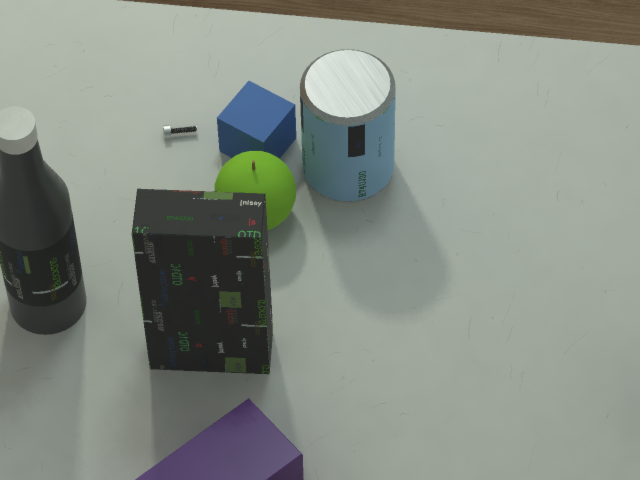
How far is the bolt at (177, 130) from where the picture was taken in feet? Its depth is about 6.7ft.
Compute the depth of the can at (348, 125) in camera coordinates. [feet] Depth: 6.3ft.
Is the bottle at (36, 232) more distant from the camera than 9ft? no
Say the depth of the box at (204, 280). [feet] Roughly 5.9ft.
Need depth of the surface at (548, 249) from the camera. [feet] About 6.5ft.
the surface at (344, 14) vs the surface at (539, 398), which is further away The surface at (344, 14) is the farther one.
